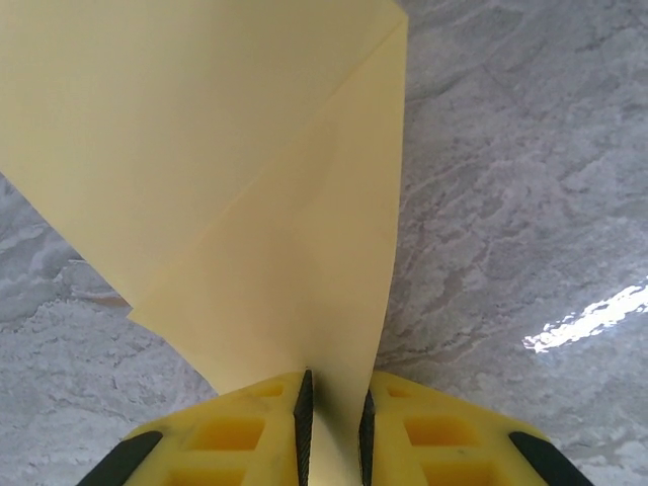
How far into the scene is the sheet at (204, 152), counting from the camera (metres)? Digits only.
0.095

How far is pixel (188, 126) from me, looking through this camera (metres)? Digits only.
0.095

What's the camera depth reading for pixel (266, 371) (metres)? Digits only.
0.101

